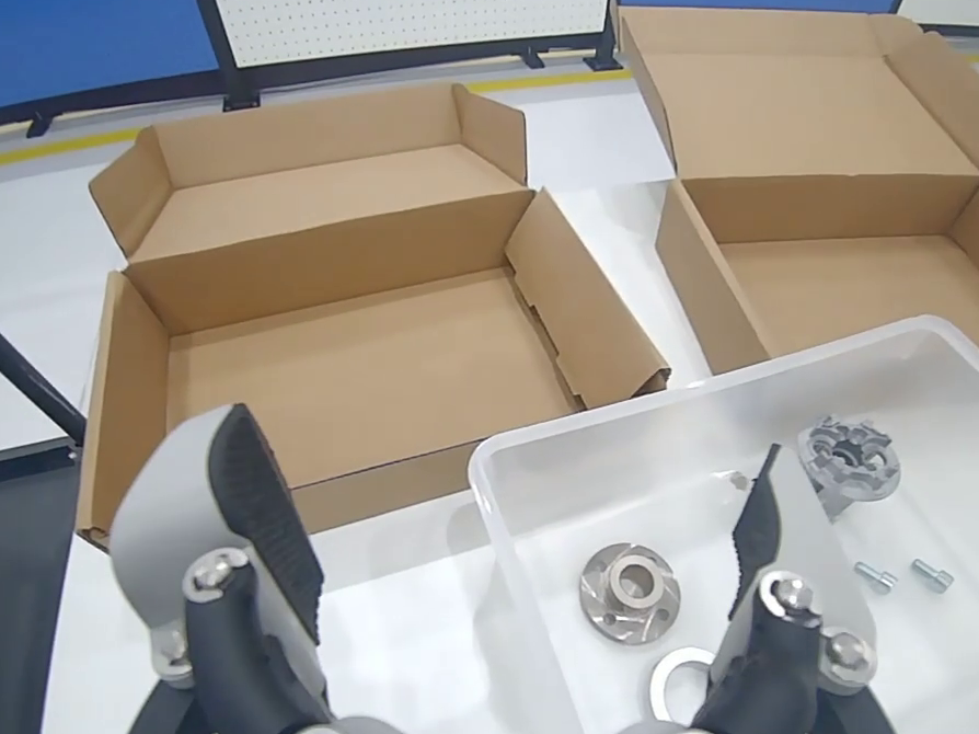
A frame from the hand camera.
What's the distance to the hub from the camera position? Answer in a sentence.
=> That's 304 millimeters.
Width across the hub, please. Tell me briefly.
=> roughly 56 millimeters
